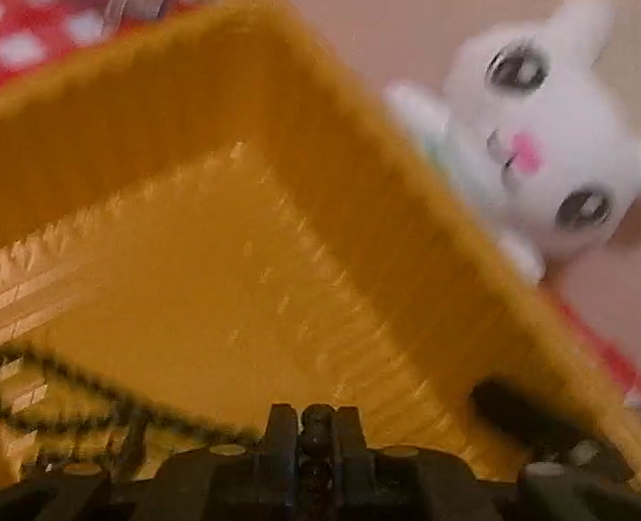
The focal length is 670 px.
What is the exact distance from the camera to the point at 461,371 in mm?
233

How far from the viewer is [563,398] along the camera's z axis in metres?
0.195

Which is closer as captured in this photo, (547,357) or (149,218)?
(547,357)

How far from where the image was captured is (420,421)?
24.3 cm

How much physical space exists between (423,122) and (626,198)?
11.0 centimetres

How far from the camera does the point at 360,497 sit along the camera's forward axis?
10.0cm

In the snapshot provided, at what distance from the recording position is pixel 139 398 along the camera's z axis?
239 millimetres

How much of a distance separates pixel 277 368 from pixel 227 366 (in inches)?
0.74

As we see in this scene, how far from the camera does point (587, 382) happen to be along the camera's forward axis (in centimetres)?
19.0

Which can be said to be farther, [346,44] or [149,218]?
[346,44]

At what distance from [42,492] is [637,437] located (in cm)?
16.6

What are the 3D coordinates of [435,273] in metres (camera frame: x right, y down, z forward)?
(0.040, 0.004, 0.232)

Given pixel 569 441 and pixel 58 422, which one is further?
pixel 58 422

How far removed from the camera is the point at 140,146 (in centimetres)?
27.3

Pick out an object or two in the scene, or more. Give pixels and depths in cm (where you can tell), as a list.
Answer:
- yellow ribbed tray (176, 192): 28.8 cm
- black beaded necklace (51, 398)

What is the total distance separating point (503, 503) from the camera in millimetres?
90

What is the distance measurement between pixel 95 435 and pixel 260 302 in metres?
0.085

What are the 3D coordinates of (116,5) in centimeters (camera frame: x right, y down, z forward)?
(-14.0, -17.6, 42.2)
